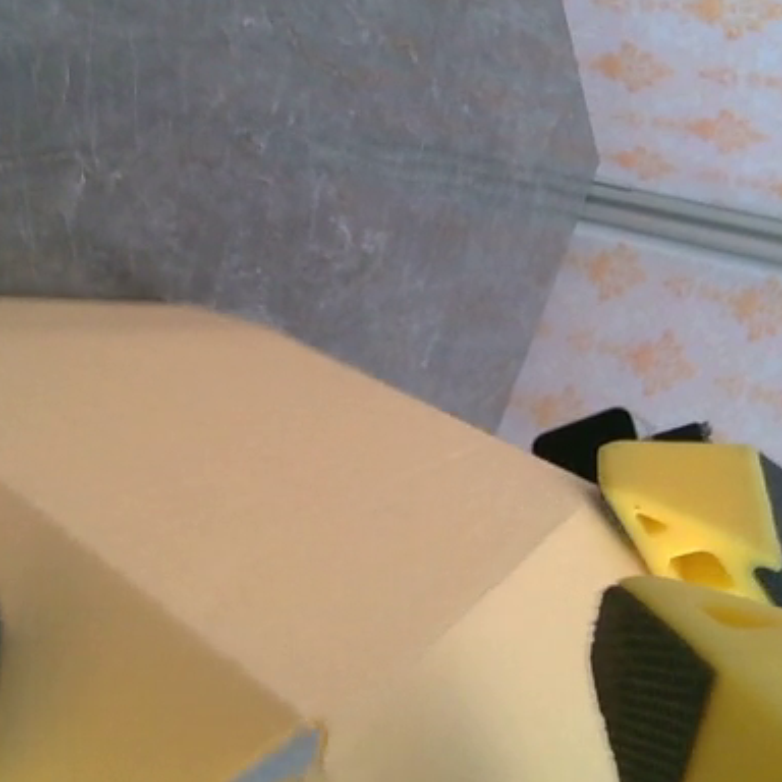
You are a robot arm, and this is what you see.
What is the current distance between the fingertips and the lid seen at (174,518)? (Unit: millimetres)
24
